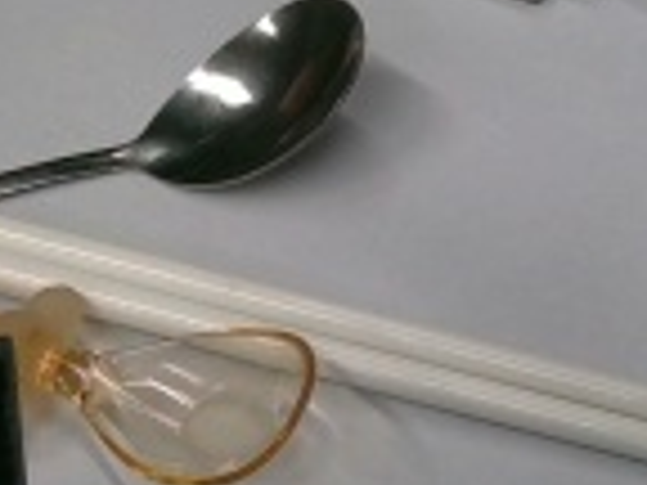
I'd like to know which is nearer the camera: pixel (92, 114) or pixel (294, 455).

Pixel (294, 455).

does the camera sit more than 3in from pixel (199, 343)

Yes.

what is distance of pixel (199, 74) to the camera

7.4in.

